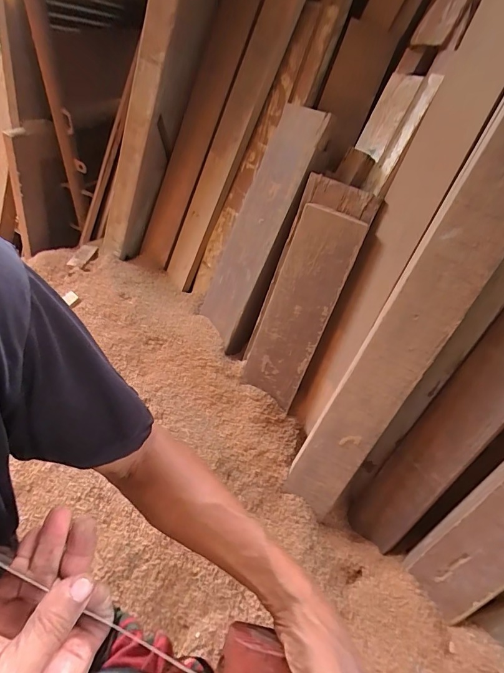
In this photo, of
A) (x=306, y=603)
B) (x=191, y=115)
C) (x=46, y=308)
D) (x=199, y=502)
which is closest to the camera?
(x=46, y=308)

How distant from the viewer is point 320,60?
727 millimetres

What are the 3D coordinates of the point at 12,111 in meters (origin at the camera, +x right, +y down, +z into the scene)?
(-0.628, -0.588, 0.985)

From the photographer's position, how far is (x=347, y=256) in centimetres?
70.0

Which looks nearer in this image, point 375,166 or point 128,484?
point 128,484

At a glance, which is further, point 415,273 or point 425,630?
point 425,630

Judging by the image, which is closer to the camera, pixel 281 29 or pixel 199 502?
pixel 199 502

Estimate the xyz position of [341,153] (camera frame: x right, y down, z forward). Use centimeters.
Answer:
(18.1, -37.0, 76.1)

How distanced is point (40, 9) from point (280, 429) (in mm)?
1075

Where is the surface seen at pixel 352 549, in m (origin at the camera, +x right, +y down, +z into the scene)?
(0.217, 0.457, 0.810)

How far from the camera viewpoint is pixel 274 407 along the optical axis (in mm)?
830

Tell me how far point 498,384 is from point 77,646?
68.2 cm

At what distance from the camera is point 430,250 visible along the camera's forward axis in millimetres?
613

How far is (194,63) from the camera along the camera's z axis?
795 mm

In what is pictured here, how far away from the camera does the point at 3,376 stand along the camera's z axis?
23.5 centimetres

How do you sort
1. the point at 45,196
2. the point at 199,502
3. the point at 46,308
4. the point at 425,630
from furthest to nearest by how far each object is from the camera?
the point at 45,196, the point at 425,630, the point at 199,502, the point at 46,308

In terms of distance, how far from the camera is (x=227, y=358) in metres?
0.85

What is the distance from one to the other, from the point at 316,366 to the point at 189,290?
412 mm

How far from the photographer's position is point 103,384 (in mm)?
315

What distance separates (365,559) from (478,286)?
1.981 ft

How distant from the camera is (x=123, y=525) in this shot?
656 millimetres

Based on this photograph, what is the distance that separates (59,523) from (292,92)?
2.399 ft

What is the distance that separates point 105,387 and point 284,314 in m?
0.50
